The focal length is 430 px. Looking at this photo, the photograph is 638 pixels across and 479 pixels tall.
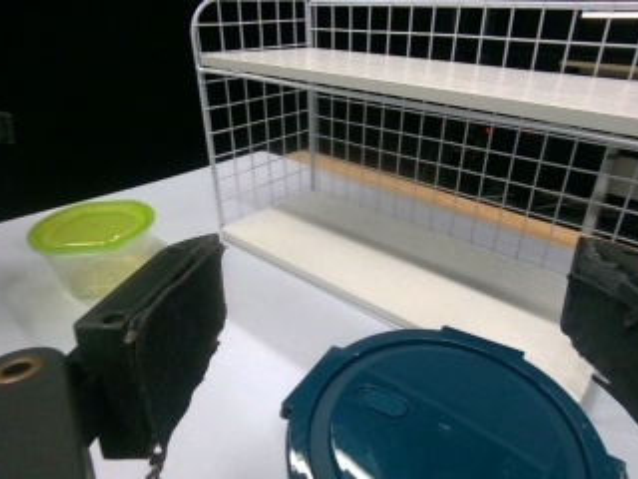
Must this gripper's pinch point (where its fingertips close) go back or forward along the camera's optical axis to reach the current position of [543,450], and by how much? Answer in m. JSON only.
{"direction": "forward", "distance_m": 0.079}

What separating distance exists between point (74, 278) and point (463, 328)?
342 mm

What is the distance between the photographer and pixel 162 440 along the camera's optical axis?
76 mm

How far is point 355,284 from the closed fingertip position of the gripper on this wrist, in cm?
29.6

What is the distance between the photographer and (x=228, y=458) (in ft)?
0.876

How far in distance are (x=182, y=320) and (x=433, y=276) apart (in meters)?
0.358

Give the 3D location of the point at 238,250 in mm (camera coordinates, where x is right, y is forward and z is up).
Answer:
(-88, 489, -12)

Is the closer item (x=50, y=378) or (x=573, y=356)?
(x=50, y=378)

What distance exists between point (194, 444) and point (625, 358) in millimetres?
267

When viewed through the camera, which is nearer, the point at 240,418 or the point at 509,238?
the point at 240,418

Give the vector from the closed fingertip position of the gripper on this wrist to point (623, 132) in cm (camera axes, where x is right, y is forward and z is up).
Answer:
(13.3, 9.1, 5.9)

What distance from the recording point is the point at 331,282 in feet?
1.339

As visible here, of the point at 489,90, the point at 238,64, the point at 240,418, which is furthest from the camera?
the point at 238,64

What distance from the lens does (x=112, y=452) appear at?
74 mm

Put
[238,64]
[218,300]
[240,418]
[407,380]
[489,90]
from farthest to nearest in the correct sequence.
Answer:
[238,64]
[240,418]
[489,90]
[407,380]
[218,300]

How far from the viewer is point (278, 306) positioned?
0.398 metres

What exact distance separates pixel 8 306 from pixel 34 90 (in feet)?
2.300

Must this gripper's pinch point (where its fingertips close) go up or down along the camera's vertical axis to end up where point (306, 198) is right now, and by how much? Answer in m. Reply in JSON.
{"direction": "up", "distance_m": 0.061}

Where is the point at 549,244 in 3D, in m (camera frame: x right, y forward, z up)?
(0.262, 0.474, -0.006)

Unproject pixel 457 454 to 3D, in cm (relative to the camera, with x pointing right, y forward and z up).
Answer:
(6.3, 19.1, -9.7)

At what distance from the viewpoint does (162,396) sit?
7.5cm

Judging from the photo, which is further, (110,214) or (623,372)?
(110,214)

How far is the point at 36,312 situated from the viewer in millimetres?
401

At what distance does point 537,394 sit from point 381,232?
29.2cm

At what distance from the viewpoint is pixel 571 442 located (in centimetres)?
19.4

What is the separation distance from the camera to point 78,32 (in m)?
0.952

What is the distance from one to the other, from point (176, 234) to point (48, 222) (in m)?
0.137
